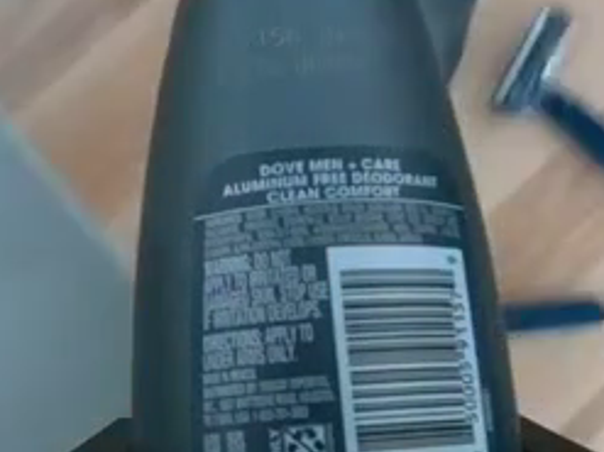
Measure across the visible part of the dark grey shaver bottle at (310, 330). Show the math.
True size ≈ 3.9 cm
Endpoints: (137, 343), (498, 316)
Apparent size = √((498 - 137)² + (343 - 316)²) = 362 px
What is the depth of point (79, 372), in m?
0.26
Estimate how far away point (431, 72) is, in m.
0.10
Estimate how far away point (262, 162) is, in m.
0.08
